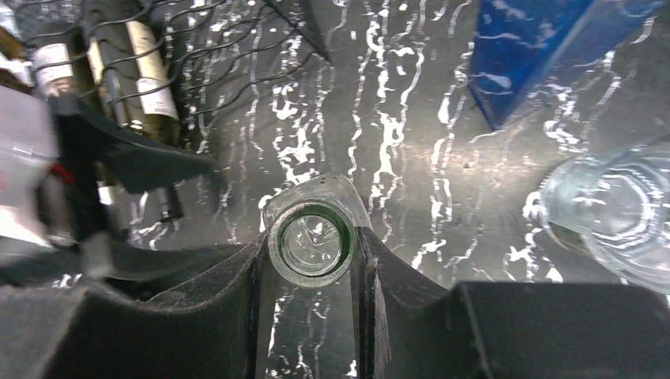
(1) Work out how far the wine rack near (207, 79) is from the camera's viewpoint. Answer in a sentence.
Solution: The depth is 44.2 centimeters.
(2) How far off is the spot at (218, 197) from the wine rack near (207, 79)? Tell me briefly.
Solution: Close to 15.4 centimeters.
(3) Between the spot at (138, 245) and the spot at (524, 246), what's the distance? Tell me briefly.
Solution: Roughly 48.4 centimeters.
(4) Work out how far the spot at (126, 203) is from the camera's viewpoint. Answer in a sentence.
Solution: It's 48.5 centimeters away.
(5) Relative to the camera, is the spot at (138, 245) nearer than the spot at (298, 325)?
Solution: No
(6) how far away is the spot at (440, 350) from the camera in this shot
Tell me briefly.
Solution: 4.6 centimeters, roughly.
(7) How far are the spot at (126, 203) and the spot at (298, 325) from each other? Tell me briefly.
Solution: Roughly 30.2 centimeters in a straight line.
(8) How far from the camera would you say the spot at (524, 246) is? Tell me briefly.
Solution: 32.9 centimeters.
